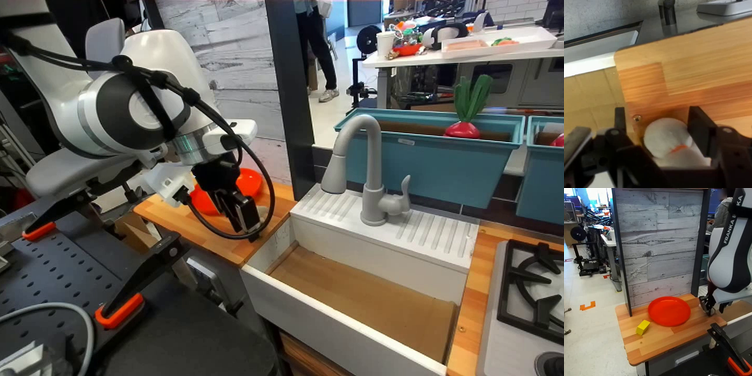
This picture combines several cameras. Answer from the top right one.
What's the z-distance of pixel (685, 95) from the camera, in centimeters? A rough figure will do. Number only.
19

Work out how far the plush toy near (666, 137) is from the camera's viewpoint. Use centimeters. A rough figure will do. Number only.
17

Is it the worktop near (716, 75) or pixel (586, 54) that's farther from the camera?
pixel (586, 54)

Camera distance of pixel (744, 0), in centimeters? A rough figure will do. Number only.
28

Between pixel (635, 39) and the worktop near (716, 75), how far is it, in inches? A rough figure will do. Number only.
5

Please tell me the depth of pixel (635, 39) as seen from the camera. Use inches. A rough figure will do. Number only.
10

